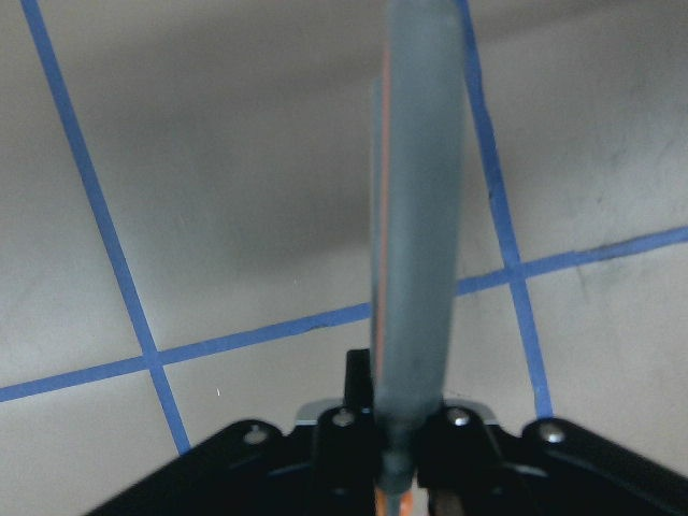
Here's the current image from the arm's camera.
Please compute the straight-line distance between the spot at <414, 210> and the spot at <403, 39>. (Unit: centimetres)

3.2

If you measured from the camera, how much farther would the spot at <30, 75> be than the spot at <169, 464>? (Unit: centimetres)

21.8

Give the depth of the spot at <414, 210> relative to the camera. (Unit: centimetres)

10.0

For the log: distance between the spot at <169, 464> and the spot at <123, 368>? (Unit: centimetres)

27.5

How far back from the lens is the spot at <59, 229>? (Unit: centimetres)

32.7

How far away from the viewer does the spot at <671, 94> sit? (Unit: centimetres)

29.9

